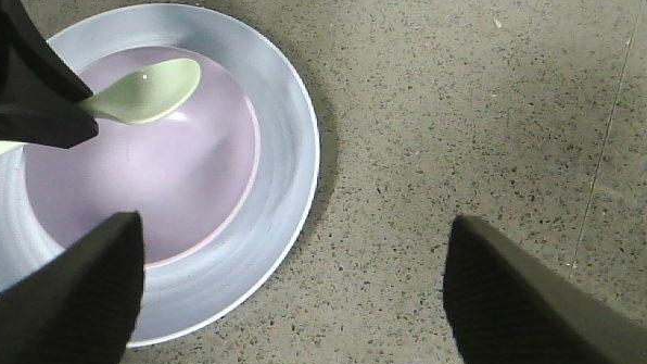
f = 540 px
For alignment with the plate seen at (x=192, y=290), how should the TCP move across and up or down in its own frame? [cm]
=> Shift 6.2cm to the left and 13.5cm down.
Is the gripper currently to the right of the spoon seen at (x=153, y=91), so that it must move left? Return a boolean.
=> True
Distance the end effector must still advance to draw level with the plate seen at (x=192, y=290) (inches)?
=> About 6.0in.
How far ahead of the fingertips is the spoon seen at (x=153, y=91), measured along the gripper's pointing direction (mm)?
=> I'd say 157mm.
